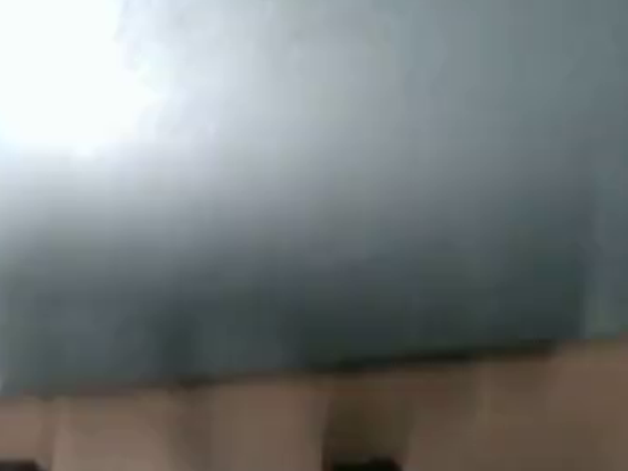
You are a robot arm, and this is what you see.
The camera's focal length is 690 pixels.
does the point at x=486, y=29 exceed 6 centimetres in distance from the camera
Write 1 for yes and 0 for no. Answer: 1
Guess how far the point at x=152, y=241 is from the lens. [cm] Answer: From the lens, the point at x=152, y=241 is about 14.6 centimetres away.
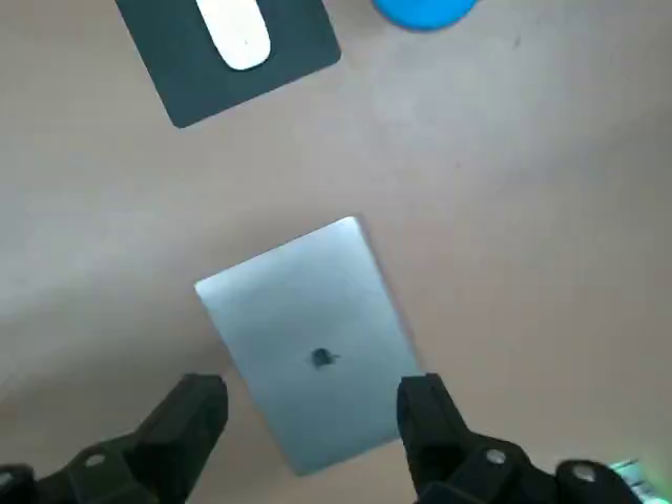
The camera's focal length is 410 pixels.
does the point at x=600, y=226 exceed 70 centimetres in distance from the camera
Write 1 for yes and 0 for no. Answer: 0
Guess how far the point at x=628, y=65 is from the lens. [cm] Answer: From the lens, the point at x=628, y=65 is about 46.8 centimetres away.
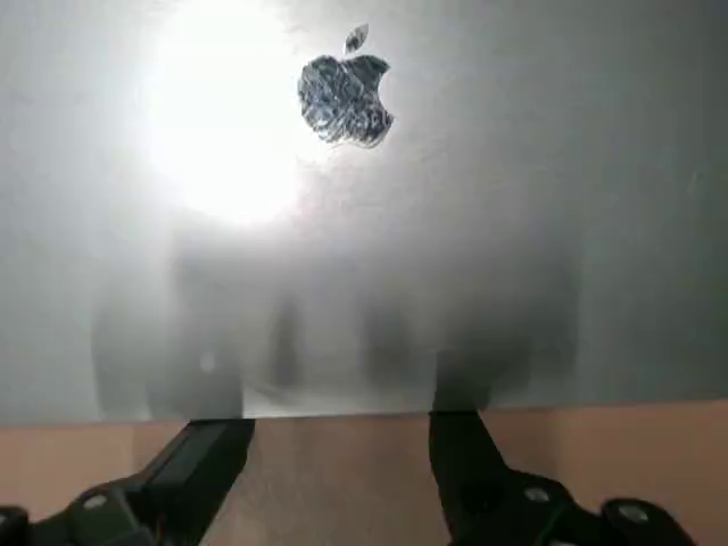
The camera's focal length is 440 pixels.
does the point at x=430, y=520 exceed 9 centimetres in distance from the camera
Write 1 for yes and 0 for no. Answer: 1
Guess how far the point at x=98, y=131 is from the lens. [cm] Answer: From the lens, the point at x=98, y=131 is about 11.6 centimetres away.
